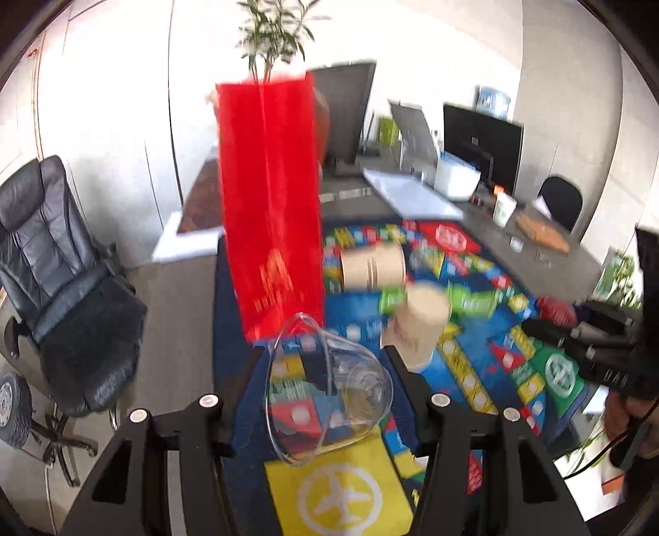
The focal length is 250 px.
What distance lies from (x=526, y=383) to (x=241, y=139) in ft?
1.447

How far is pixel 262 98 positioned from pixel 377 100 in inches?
59.15

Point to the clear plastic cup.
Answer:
(330,388)

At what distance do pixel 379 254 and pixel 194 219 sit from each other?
436 millimetres

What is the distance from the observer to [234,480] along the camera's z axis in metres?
0.178

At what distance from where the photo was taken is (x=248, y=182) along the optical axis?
0.186 m

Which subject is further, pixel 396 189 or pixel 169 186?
pixel 169 186

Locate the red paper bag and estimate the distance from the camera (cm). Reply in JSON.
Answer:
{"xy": [270, 198], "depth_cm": 20.2}

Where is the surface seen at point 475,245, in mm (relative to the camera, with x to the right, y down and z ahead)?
(347, -93, 511)

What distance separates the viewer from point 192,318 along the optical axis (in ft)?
1.052

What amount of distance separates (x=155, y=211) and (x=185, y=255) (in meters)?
1.277

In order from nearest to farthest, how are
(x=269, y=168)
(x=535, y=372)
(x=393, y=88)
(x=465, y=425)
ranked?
(x=465, y=425)
(x=269, y=168)
(x=535, y=372)
(x=393, y=88)

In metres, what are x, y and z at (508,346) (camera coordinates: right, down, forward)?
(0.278, 0.092, 0.307)

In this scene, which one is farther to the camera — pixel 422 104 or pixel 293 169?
pixel 422 104

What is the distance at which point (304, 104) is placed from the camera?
0.158 meters

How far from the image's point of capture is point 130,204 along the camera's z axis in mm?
1195

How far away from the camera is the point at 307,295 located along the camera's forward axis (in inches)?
10.73

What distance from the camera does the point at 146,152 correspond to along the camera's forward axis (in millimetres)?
1031

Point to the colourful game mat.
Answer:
(358, 507)

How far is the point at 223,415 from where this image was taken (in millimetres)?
69
